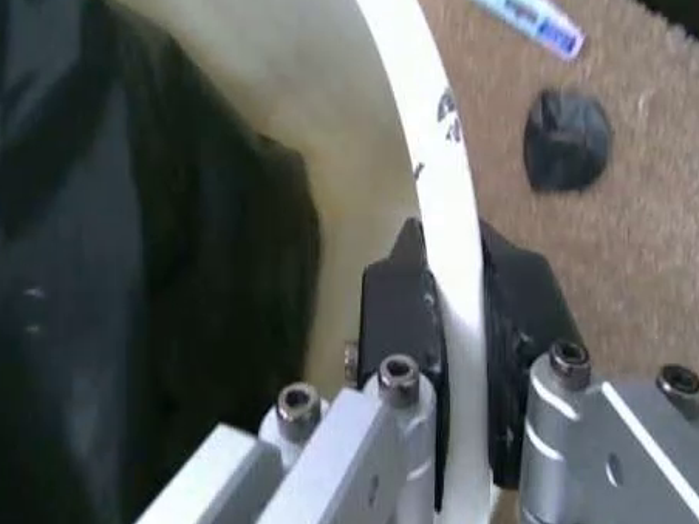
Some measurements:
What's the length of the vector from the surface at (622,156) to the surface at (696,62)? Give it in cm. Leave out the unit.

7.6

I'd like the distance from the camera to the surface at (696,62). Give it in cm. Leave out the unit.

35.3

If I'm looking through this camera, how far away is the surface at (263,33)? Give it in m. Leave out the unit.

0.176

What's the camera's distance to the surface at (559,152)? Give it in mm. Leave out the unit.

378

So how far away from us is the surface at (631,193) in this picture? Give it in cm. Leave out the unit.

35.8

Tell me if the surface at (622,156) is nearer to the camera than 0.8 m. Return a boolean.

True

